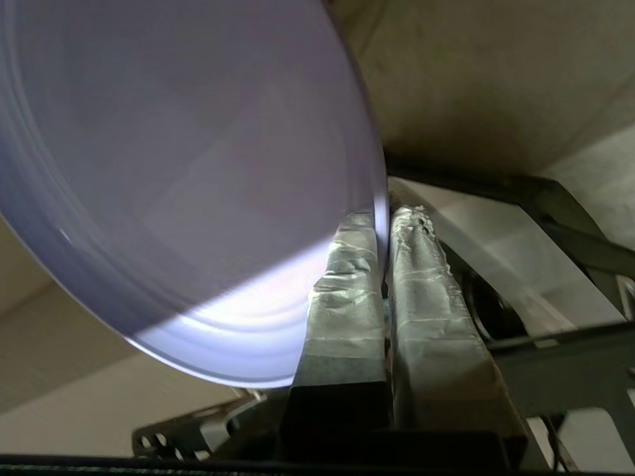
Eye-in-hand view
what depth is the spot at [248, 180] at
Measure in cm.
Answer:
19.2 centimetres
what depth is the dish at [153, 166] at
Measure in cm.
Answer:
21.5 centimetres
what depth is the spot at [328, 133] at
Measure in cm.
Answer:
15.2 centimetres
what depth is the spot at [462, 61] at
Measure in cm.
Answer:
63.3 centimetres
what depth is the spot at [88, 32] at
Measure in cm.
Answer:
18.2 centimetres
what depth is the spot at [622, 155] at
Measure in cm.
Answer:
58.4 centimetres
